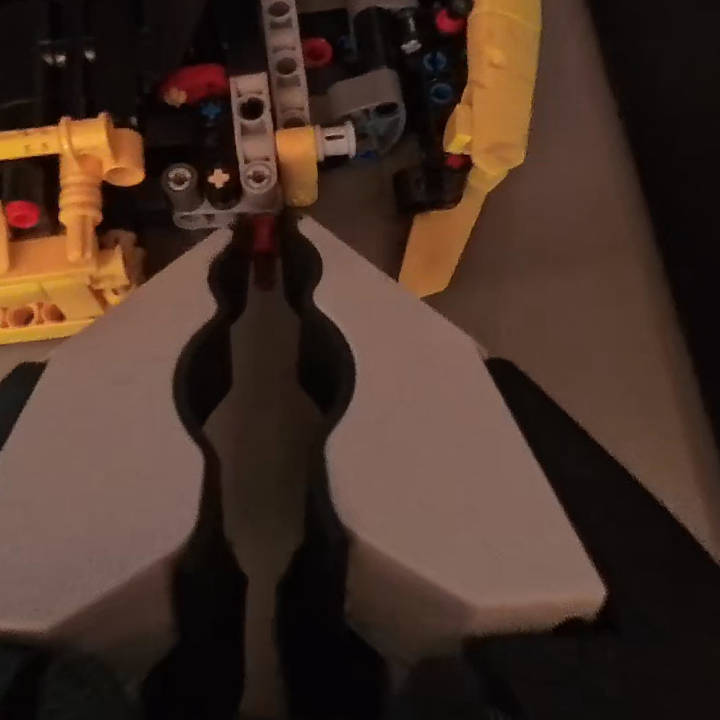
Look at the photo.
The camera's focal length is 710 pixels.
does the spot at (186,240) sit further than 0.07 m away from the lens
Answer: yep
